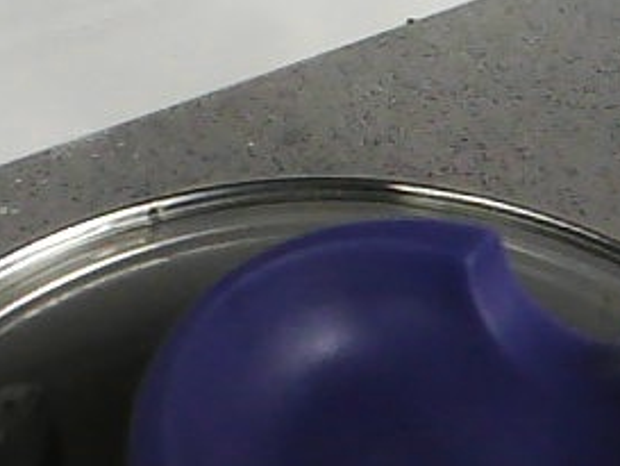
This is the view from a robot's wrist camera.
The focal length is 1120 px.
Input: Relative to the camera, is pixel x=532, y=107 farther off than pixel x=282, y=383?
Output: Yes
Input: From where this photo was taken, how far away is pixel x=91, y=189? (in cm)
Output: 40.1cm
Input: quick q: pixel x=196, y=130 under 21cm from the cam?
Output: No
